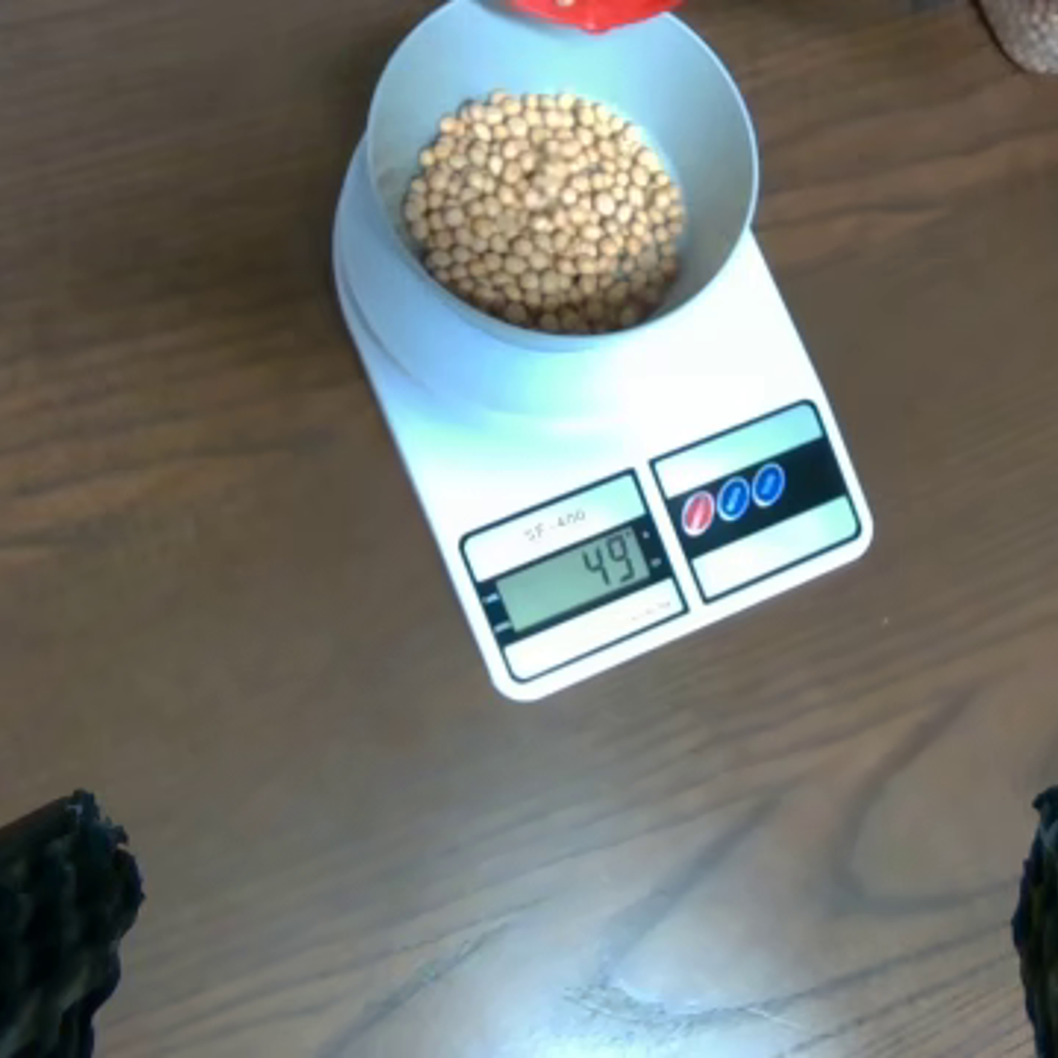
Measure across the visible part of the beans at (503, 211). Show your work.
Real size ≈ 9.6 cm
Edges: (404, 207), (686, 219)
Size in pixels = √((686 - 404)² + (219 - 207)²) = 282 px
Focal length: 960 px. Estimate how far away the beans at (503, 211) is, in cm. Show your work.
Distance = focal length × real size / size in pixels = 960 × 9.6 / 282 = 32.7 cm
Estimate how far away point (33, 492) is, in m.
0.329
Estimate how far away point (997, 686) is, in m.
0.372
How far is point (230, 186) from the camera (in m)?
0.356
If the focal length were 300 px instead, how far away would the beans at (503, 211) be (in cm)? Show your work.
Distance = focal length × real size / size in pixels = 300 × 9.6 / 282 = 10.2 cm
